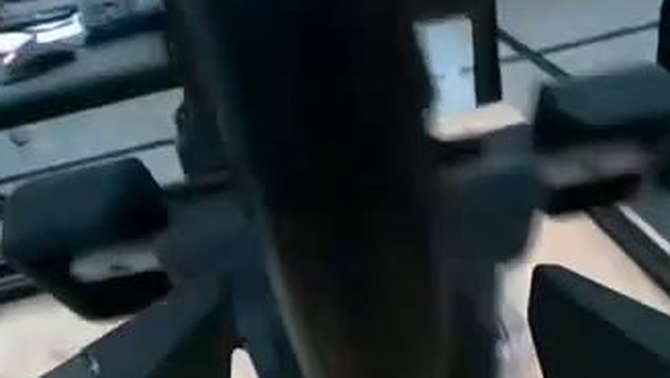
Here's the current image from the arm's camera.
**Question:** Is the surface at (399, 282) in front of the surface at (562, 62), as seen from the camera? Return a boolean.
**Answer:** True

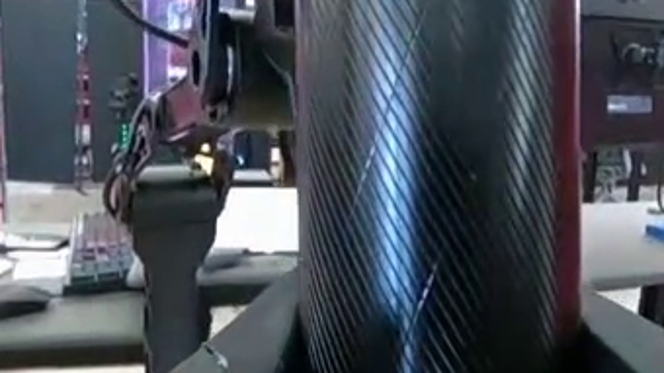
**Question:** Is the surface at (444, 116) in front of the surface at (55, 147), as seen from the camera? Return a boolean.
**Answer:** True

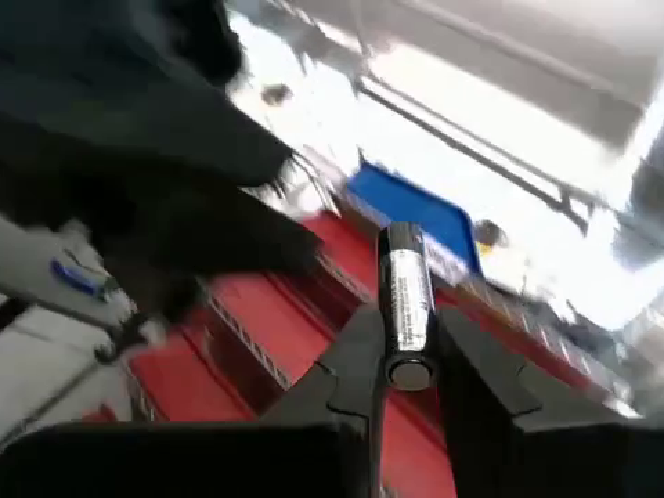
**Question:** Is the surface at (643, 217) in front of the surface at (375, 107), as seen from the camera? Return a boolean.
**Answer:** True

